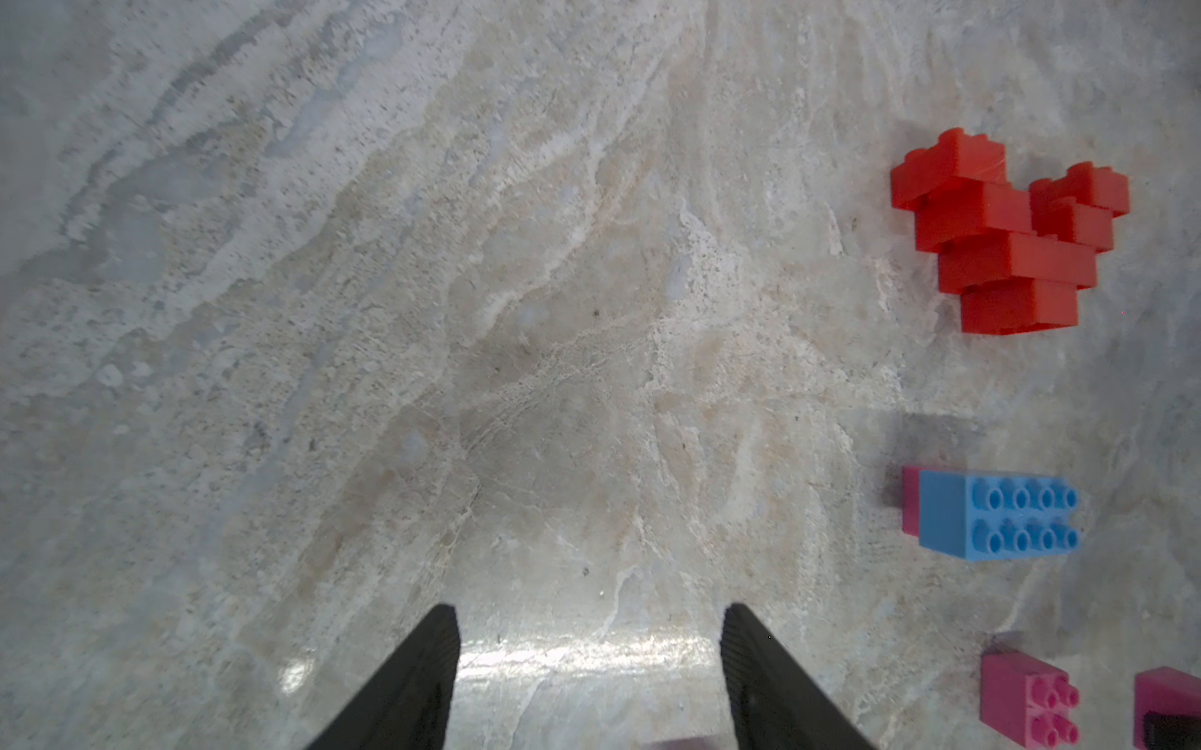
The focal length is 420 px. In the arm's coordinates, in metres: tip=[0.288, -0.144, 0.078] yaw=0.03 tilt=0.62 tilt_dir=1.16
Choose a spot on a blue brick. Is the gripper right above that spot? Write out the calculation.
Blue brick: at (990, 517)
Going straight down, the gripper lands at: (542, 540)
Gap right in the image: about 0.180 m
Gap up in the image: about 0.004 m
Image right, in the arm's axes = (cos(yaw), sin(yaw)) = (cos(0.03), sin(0.03)) = (1.000, 0.030)
Image up, in the arm's axes = (-sin(yaw), cos(yaw)) = (-0.030, 1.000)
Move = gap right * image right + gap up * image up = 0.180 * (1.000, 0.030) + 0.004 * (-0.030, 1.000) = (0.180, 0.009) m
New position = tip + move = (0.288, -0.144) + (0.180, 0.009) = (0.468, -0.135) m
Distance to move = sqrt(0.180^2 + 0.009^2) = 0.180 m
Lined up (within 0.02 m)? 0.180 >= 0.02, so no
